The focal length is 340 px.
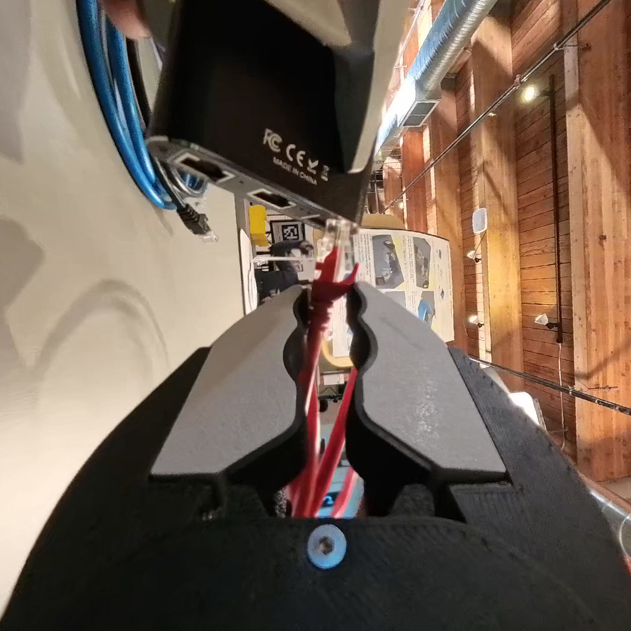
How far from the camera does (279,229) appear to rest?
3094mm

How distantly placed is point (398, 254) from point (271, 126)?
72.9 cm

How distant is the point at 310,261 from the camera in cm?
247.2

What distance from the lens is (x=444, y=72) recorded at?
3.655 meters

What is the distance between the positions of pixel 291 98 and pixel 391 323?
0.076 metres

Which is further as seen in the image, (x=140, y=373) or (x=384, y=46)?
(x=140, y=373)

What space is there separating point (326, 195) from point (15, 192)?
0.103m

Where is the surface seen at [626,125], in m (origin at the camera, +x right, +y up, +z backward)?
(2.259, 1.383, -2.302)

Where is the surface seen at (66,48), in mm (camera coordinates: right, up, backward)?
(-106, 116, -152)

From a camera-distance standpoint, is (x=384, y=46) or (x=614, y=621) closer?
(x=614, y=621)

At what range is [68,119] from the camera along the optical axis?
0.150 m

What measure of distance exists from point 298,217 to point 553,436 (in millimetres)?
4181

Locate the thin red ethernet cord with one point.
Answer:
[325, 302]

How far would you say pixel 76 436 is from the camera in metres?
0.141

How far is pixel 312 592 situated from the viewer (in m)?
0.046

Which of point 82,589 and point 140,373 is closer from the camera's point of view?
point 82,589

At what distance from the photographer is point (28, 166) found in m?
0.125

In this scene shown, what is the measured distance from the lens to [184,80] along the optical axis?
0.289ft

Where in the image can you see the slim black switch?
(252, 94)
